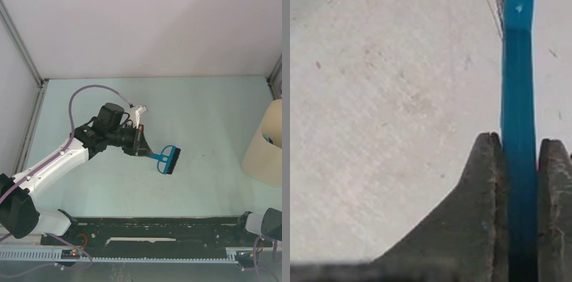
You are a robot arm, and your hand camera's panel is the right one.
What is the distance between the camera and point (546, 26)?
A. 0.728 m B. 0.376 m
B
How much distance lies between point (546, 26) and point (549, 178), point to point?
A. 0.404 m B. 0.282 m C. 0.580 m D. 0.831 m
B
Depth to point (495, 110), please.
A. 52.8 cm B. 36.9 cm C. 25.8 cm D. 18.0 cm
B
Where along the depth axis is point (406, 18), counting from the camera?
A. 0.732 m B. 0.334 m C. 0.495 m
B
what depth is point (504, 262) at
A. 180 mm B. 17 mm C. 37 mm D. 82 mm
D
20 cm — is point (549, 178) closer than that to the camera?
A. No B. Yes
B
